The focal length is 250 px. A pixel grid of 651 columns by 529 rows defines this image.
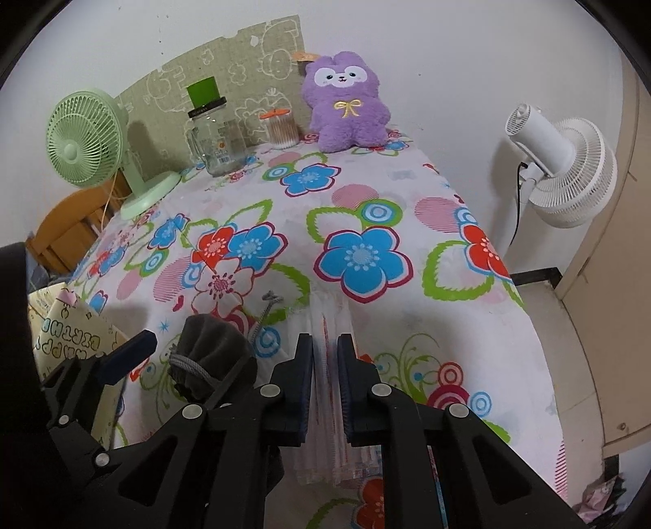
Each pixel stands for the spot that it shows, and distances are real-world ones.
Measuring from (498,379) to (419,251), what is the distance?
0.123m

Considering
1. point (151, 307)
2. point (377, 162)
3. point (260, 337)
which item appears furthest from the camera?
point (377, 162)

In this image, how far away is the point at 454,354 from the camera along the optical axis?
141mm

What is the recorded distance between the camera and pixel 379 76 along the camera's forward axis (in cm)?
38.1

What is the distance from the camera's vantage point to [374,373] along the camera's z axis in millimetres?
91

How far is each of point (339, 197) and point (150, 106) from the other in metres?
0.542

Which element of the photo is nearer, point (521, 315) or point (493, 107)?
point (521, 315)

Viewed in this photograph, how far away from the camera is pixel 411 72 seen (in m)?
0.365

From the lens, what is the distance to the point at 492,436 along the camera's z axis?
50 mm

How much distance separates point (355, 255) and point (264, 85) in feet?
1.467

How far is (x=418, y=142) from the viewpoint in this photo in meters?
0.492

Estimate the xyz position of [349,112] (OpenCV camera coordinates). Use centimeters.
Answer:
(4.1, -26.3, 33.2)

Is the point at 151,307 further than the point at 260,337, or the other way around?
the point at 151,307

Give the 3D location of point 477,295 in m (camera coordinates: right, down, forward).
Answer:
(0.117, 0.012, 0.164)

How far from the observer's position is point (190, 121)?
435 millimetres

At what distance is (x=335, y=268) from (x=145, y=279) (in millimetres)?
233

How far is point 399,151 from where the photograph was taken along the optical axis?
1.128 feet
